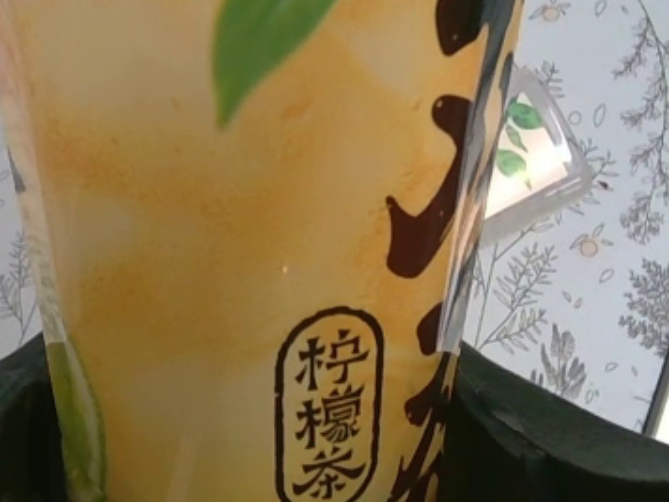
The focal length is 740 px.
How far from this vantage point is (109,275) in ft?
0.229

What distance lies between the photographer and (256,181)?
6.3cm

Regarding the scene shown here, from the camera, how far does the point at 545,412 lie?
0.093m

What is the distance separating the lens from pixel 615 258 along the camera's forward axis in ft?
1.146

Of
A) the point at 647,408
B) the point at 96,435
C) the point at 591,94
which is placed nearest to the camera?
the point at 96,435

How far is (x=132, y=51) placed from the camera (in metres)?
0.059

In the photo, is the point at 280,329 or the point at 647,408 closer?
the point at 280,329

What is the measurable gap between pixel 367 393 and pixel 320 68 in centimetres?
3.6

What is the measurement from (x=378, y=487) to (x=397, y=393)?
14mm

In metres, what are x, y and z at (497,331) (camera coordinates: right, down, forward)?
(0.073, 0.036, 0.346)

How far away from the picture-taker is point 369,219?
0.217 feet

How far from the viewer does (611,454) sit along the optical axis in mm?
79

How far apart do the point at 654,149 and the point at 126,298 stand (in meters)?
0.337

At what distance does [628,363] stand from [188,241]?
313 mm

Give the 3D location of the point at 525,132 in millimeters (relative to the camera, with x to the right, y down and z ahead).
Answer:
(74, -46, 296)

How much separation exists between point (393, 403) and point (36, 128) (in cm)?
4.7

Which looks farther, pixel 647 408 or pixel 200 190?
pixel 647 408

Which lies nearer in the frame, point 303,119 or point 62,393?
point 303,119

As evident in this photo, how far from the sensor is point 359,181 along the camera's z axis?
0.064 metres

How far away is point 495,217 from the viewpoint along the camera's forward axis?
0.298 m

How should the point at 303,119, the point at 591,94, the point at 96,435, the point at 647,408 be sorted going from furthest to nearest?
1. the point at 591,94
2. the point at 647,408
3. the point at 96,435
4. the point at 303,119

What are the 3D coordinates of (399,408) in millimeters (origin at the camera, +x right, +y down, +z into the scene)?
(7, 17, 84)
